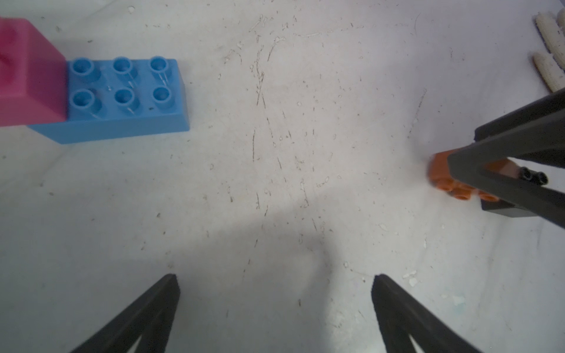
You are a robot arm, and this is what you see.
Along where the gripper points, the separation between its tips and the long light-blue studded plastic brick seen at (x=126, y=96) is 1.6 inches.
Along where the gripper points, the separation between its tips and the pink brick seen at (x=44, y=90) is 0.9 inches.
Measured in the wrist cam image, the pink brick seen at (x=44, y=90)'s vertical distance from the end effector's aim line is 3.2 inches up.
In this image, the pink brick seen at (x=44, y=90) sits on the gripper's left.
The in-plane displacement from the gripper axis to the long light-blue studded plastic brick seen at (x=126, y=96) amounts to 2.9 inches left and 3.0 inches up.
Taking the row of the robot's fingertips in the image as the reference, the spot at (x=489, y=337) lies below it.
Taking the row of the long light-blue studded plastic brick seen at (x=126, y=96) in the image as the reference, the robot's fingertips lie below it.
